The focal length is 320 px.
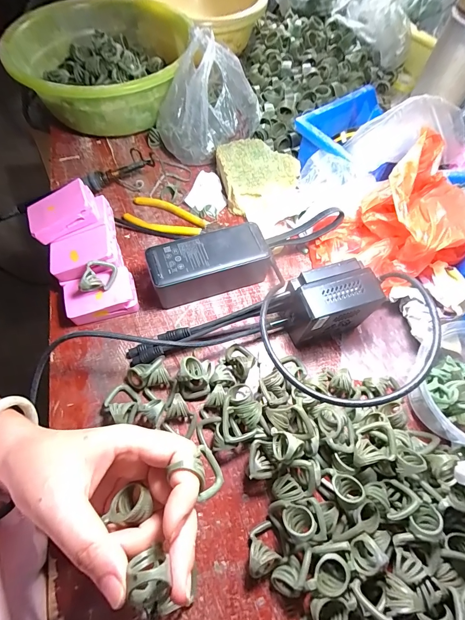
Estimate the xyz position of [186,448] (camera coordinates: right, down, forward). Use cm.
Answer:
(-2.9, 8.5, 19.5)

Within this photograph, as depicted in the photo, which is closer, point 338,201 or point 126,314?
point 126,314

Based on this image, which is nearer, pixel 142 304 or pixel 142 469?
pixel 142 469

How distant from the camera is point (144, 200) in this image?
1.425 ft

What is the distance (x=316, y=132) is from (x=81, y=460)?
426 millimetres

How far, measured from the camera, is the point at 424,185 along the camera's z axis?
349 millimetres

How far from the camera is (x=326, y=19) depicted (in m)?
0.605

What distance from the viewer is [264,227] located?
43.9 centimetres

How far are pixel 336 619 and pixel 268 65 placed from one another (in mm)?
744

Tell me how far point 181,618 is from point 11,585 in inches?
4.89

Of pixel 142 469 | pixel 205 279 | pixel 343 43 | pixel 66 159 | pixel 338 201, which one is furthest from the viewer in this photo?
pixel 343 43

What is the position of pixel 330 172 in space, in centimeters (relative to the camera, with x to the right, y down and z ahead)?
(11.8, -16.5, 39.1)

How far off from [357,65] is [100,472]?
0.680 meters

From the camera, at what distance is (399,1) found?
22.66 inches

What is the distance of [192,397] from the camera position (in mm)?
310

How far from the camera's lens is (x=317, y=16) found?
618 mm

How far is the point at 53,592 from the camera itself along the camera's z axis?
0.242 meters

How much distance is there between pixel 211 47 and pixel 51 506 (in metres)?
0.481

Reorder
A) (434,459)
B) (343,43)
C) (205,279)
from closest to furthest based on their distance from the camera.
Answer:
(434,459), (205,279), (343,43)

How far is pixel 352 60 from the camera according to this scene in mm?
548

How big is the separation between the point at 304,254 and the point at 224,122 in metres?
0.216

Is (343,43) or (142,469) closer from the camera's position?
(142,469)

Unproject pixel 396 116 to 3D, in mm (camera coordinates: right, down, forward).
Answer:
(175, -206, 349)
